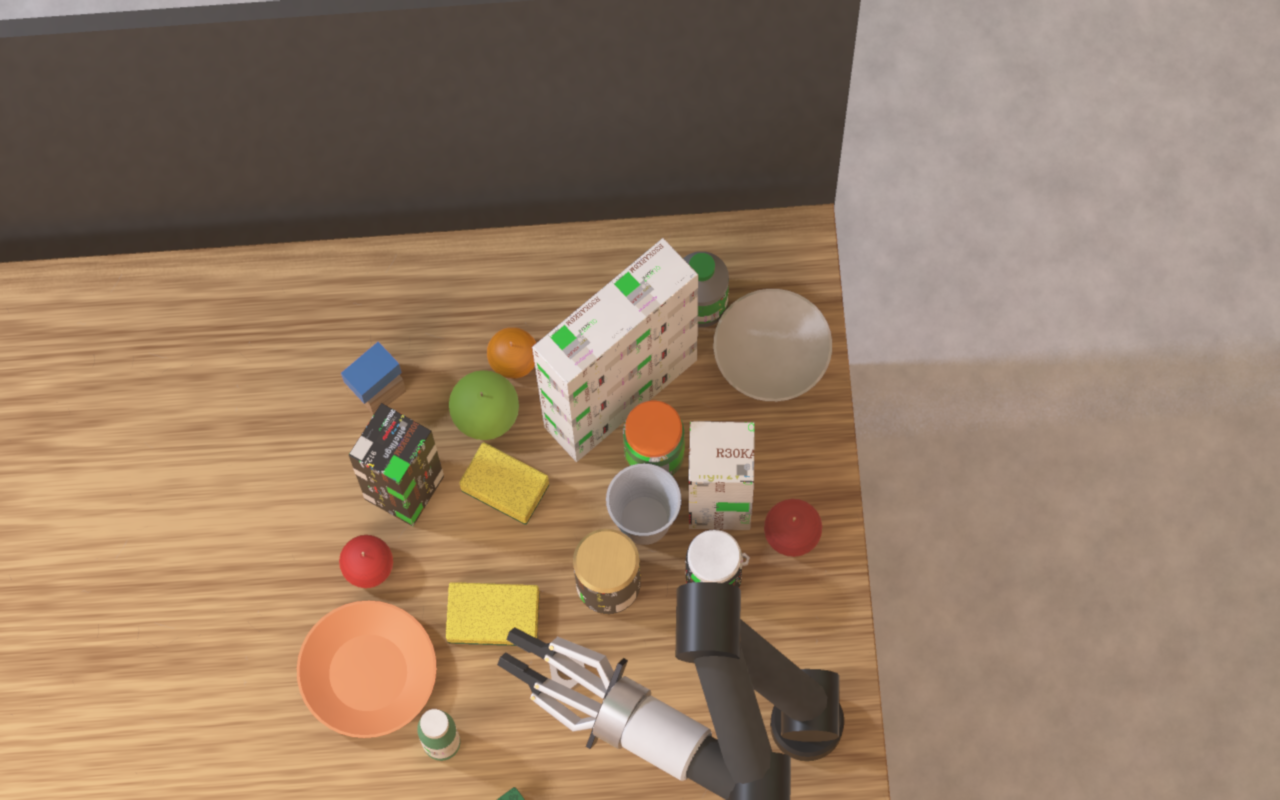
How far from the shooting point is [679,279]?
3.328 m

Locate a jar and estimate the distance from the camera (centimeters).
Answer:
(654, 436), 347.5 centimeters

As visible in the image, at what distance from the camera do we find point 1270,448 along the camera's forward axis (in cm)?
442.2

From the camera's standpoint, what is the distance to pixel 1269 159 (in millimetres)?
4555

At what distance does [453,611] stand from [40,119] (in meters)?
0.716

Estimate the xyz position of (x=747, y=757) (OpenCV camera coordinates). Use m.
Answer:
(0.105, 0.350, 3.023)

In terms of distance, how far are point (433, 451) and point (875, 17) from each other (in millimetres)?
1455

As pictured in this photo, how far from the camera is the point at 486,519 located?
11.681ft

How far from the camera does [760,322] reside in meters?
3.622

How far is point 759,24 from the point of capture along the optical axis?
326.7 centimetres

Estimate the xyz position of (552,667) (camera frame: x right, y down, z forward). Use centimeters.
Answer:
(-9.9, 30.2, 348.6)

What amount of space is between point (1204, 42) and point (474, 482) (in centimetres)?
161.8

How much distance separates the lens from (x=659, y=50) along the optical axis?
3313mm

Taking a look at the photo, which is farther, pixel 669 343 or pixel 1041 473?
pixel 1041 473

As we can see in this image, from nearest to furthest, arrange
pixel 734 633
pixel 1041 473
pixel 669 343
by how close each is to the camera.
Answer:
pixel 734 633, pixel 669 343, pixel 1041 473

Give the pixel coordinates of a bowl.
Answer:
(772, 345)

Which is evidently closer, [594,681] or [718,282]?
[594,681]

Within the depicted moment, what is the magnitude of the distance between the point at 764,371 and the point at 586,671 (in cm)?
61.9

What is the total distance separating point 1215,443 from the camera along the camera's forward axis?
4.426 meters
